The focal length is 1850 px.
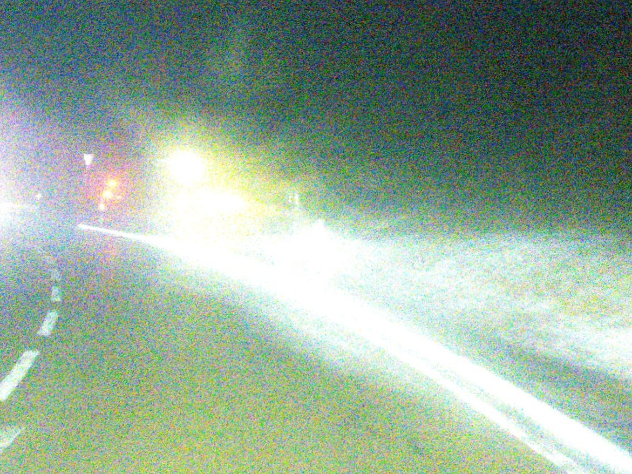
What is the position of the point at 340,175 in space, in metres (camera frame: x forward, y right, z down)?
(51.68, 0.70, -1.70)

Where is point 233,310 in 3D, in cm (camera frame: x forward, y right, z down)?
(5171, -232, 204)

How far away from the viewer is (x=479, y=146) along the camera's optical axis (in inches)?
1543

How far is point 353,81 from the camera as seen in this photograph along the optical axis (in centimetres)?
5161

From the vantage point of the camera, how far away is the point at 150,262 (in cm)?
5156

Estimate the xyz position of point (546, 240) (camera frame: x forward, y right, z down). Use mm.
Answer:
(30131, 3753, 59)

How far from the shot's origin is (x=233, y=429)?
40.2 feet

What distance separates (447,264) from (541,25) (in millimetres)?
7976

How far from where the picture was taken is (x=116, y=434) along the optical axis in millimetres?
11875

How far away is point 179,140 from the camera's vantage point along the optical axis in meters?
57.4

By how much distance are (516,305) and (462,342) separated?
4.75m

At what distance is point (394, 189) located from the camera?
4436 centimetres

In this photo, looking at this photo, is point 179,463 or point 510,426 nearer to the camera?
point 179,463

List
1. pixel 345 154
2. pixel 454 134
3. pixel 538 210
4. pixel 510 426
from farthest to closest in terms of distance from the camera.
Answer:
pixel 345 154, pixel 454 134, pixel 538 210, pixel 510 426

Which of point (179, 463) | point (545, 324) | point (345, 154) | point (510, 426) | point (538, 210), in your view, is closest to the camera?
point (179, 463)

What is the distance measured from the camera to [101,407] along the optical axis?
13.5m

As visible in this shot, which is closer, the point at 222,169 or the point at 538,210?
the point at 538,210

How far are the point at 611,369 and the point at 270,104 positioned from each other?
34.8m

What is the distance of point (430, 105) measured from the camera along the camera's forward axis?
42.1m

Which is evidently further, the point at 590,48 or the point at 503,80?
the point at 503,80

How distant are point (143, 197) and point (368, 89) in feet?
31.1

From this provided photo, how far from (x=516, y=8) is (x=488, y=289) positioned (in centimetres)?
1415

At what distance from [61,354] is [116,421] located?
15.6 ft
